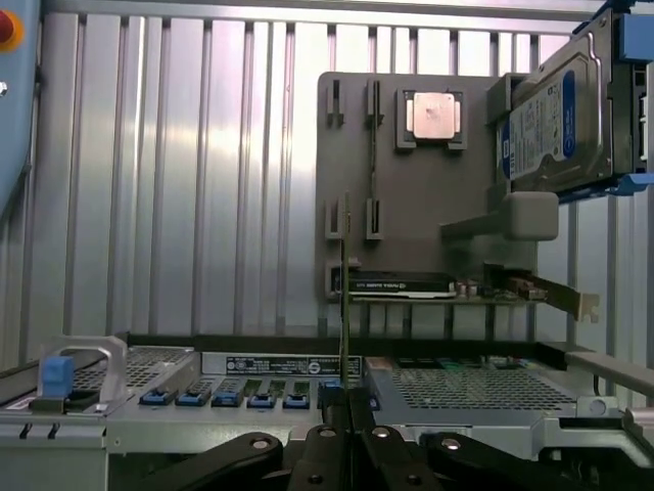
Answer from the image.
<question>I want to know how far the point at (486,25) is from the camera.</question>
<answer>391 millimeters</answer>
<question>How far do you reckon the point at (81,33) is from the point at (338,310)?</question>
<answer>362 millimeters</answer>
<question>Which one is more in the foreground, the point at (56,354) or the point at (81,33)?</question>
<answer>the point at (56,354)</answer>
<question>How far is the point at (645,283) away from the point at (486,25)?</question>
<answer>297 millimeters</answer>
